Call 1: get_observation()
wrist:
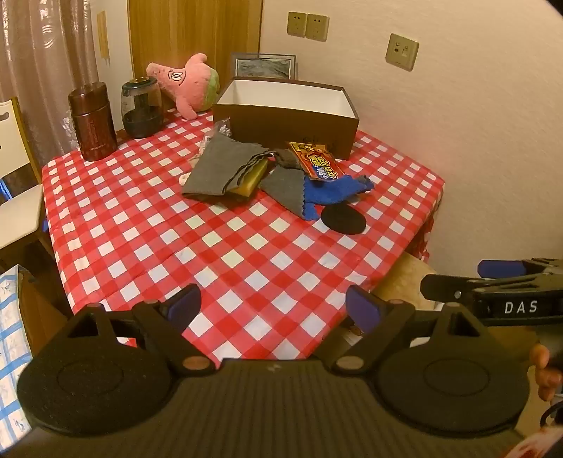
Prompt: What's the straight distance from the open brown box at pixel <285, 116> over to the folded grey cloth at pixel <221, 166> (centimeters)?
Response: 19.0 cm

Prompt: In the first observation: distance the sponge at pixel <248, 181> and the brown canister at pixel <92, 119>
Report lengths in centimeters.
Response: 43.8 cm

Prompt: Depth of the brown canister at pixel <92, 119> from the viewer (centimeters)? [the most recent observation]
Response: 49.5 cm

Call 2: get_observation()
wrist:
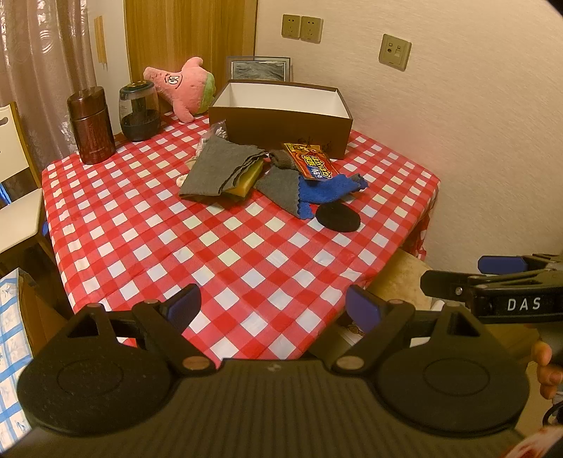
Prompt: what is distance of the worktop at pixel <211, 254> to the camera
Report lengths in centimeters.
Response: 41.7 cm

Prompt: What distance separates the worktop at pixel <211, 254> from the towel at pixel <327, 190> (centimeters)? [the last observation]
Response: 25.4 cm

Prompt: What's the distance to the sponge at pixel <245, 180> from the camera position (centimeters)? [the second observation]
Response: 49.7 cm

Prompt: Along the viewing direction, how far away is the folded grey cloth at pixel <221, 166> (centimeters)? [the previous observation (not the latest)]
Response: 49.1 cm

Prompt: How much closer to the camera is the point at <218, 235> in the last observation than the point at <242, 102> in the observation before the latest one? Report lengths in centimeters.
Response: 31.4 cm

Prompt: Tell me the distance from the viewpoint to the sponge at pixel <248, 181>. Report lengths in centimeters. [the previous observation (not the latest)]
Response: 48.2 cm

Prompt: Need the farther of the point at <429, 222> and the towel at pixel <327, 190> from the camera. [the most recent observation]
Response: The point at <429, 222>

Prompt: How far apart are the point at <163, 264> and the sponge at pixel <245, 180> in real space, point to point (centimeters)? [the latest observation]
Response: 21.9 cm

